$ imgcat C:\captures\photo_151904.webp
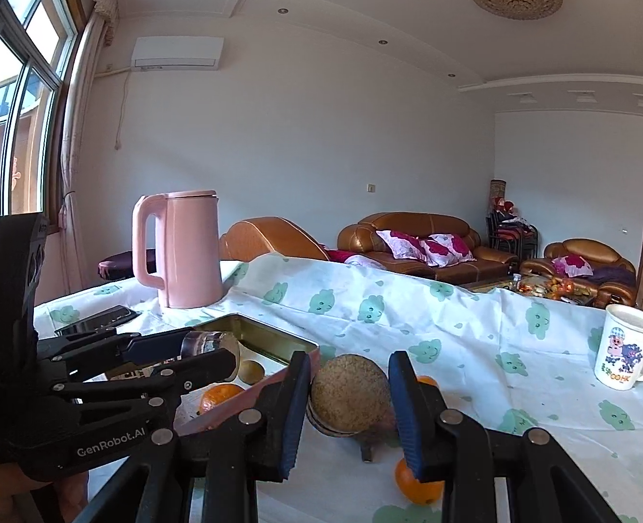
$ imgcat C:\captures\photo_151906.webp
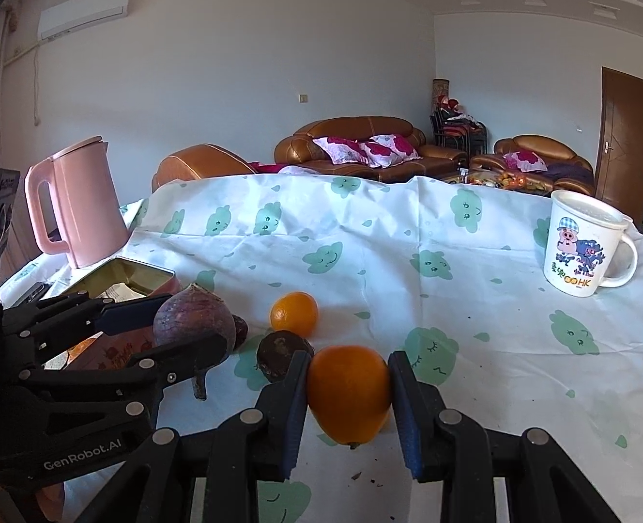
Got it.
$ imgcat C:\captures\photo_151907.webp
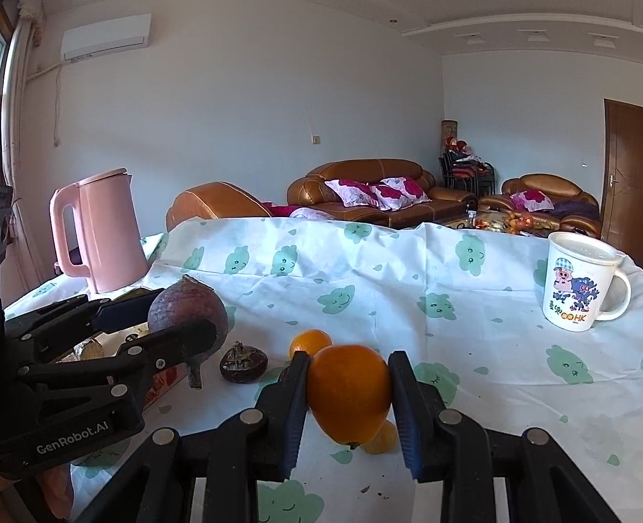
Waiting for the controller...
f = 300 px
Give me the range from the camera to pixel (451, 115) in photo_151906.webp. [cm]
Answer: approx. 352cm
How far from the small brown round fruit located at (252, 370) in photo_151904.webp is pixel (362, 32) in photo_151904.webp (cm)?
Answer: approx. 337cm
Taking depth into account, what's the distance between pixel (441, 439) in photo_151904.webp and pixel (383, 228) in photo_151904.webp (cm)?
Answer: approx. 294cm
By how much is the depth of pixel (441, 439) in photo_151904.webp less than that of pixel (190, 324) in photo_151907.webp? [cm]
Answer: 7cm
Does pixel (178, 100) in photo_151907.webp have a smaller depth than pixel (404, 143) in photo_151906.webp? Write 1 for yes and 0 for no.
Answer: 1
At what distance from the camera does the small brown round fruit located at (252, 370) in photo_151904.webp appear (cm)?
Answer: approx. 29cm
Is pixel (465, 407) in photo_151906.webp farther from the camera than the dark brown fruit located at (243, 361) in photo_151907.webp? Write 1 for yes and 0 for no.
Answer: 0
